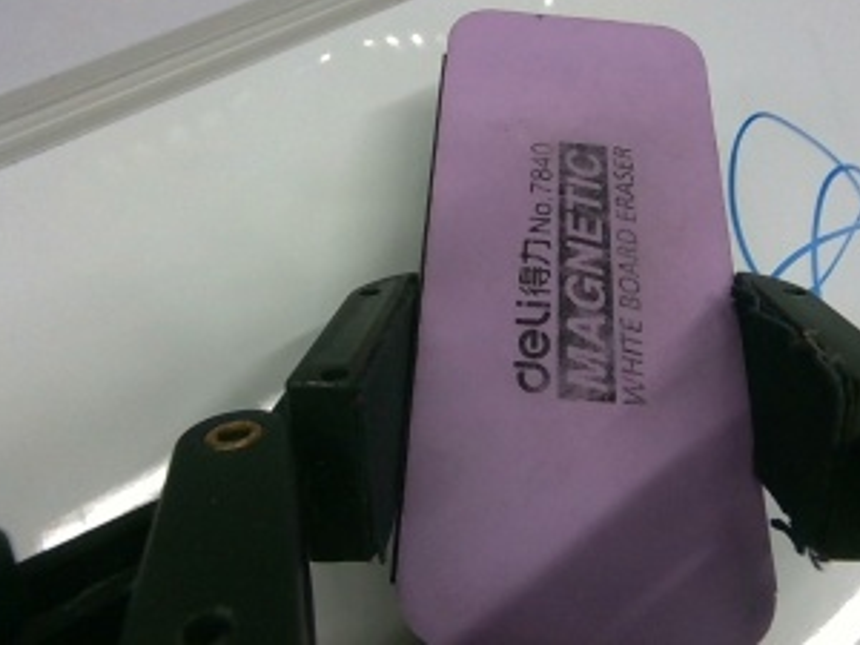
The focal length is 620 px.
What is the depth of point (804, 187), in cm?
14.5
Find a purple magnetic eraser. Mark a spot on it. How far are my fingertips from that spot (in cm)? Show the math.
Where the fingertips would meet: pixel (572, 337), depth ~ 11.2 cm
Purple magnetic eraser: pixel (586, 537), depth ~ 7.6 cm
Ahead = object depth - fingertip depth = 7.6 - 11.2 = -3.6 cm
Right of the fingertips ~ -0.2 cm
Down from the fingertips ~ 2.2 cm
Total distance = sqrt(ahead**2 + right**2 + down**2) = sqrt((-3.6)**2 + (-0.2)**2 + 2.2**2) = 4.2 cm
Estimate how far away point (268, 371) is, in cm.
11.4
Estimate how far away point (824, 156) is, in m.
0.15
